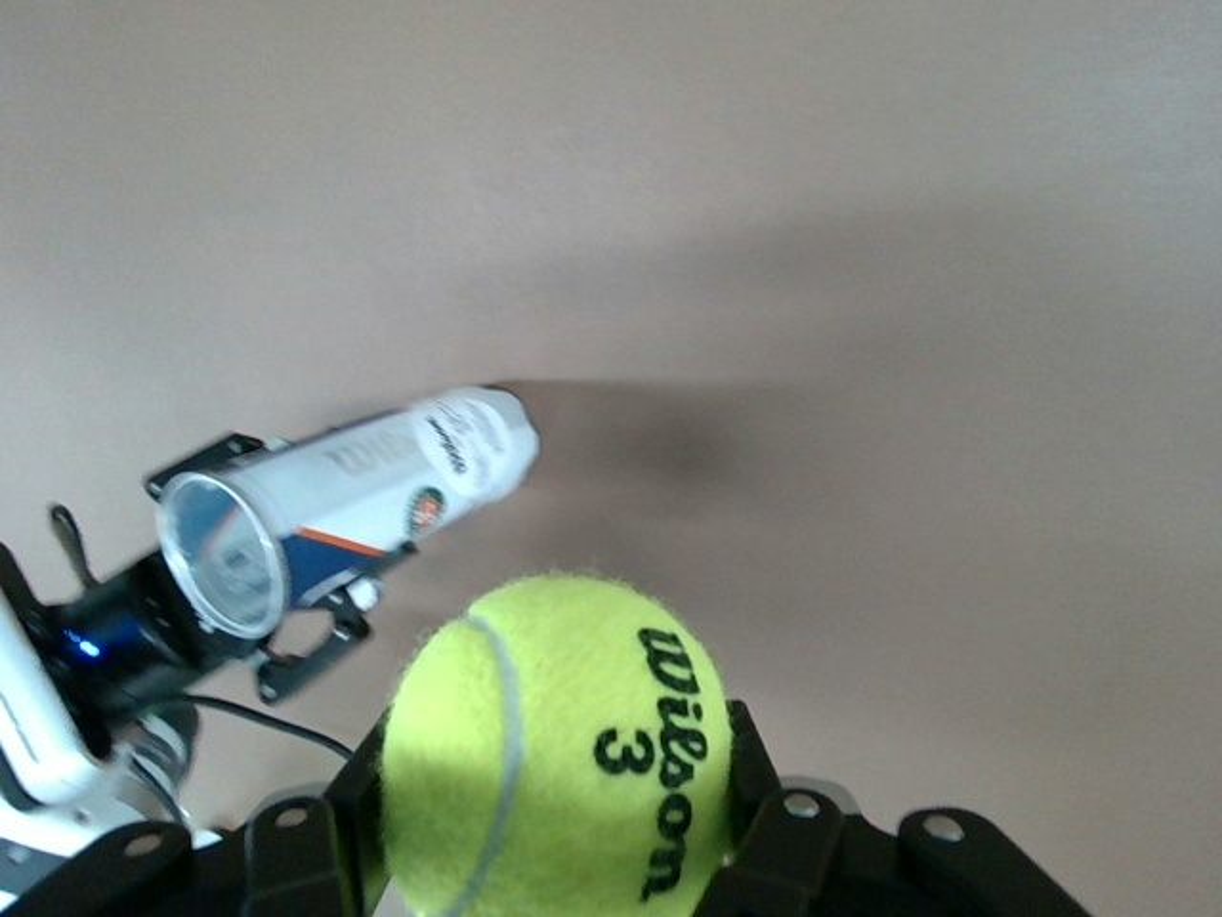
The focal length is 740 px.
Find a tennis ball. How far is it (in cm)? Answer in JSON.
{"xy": [558, 749], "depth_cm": 11.0}
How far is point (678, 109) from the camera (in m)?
0.371
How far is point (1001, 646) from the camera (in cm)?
38.3
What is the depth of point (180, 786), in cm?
45.5
